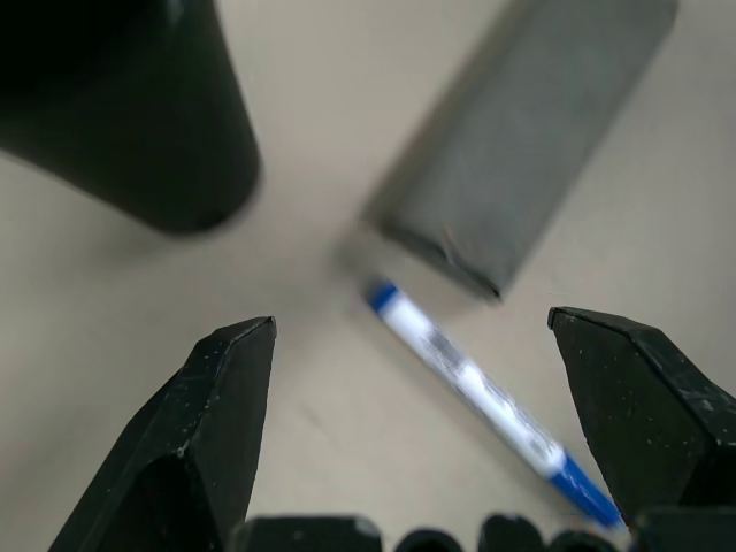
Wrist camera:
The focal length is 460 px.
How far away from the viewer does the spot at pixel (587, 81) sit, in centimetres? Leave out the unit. 18.4
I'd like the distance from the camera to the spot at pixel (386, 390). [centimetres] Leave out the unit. 17.6
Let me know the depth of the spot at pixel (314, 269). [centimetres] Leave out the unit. 17.9
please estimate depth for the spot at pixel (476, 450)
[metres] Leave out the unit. 0.178
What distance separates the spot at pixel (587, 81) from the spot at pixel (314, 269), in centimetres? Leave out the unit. 13.5
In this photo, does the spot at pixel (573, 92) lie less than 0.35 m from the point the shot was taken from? yes
